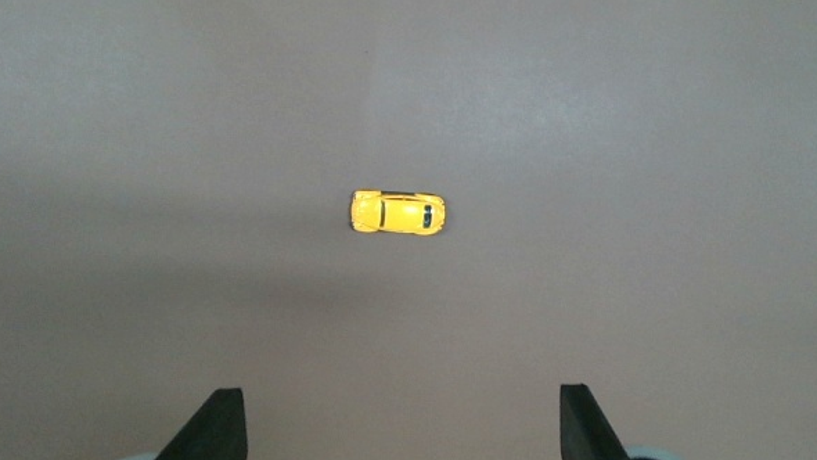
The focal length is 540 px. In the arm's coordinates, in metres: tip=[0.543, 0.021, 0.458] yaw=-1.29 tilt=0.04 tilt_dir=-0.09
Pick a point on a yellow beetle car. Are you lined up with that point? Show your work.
Yellow beetle car: pixel (416, 214)
Spot straight below the gripper: (420, 223)
Error right in the image ≈ -0.004 m
Error up in the image ≈ 0.011 m
Image right, in the arm's axes = (cos(yaw), sin(yaw)) = (cos(-1.29), sin(-1.29)) = (0.277, -0.961)
Image up, in the arm's axes = (-sin(yaw), cos(yaw)) = (0.961, 0.277)
Move = error right * image right + error up * image up = -0.004 * (0.277, -0.961) + 0.011 * (0.961, 0.277) = (0.009, 0.007) m
New position = tip + move = (0.543, 0.021) + (0.009, 0.007) = (0.552, 0.028) m
Distance to move = sqrt(0.009^2 + 0.007^2) = 0.011 m
Lined up (within 0.02 m)? 0.011 < 0.02, so yes
